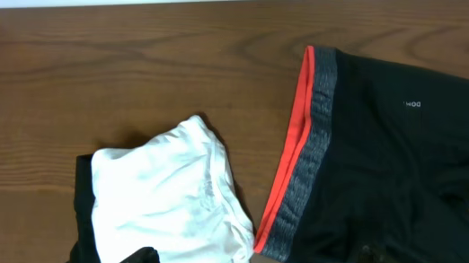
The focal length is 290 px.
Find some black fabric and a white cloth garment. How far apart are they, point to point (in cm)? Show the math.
Black fabric: at (435, 149), depth ≈ 45.1 cm
White cloth garment: at (168, 208), depth ≈ 39.1 cm
Offset across the image ≈ 40.4 cm
Depth offset = 45.1 - 39.1 = 6.0 cm
Total distance = √(offset across the image² + depth offset²) = √(40.4² + 6.0²) = 40.8 cm
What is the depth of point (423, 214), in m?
0.43
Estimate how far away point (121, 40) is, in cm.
53.3
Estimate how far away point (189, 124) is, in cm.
45.4
